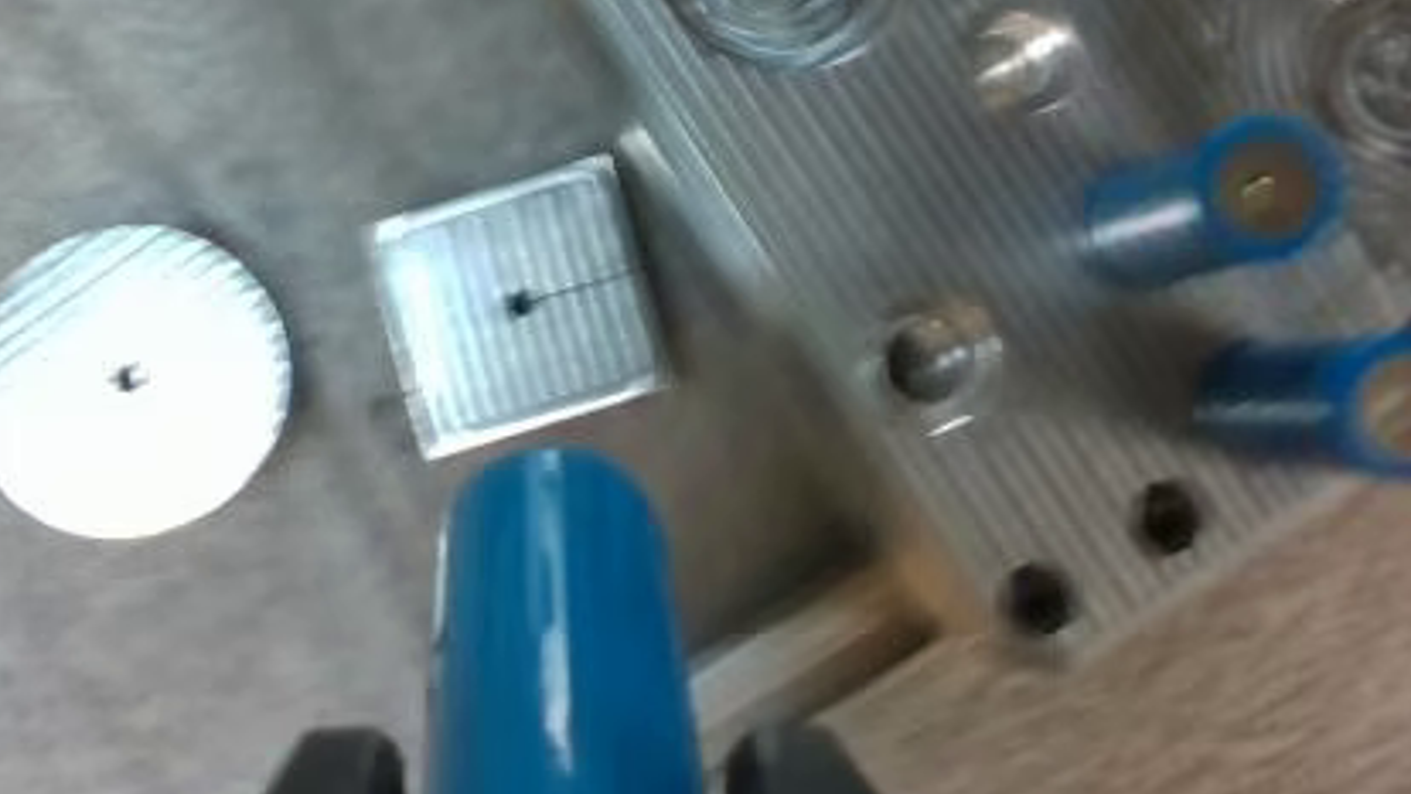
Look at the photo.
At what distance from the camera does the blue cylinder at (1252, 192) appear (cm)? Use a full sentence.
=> The blue cylinder at (1252, 192) appears at a camera distance of 25.7 centimeters.
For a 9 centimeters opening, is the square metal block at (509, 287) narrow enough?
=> Yes.
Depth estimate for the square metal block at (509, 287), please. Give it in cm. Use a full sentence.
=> The distance between the camera and the square metal block at (509, 287) comes out to 33.1 centimeters.
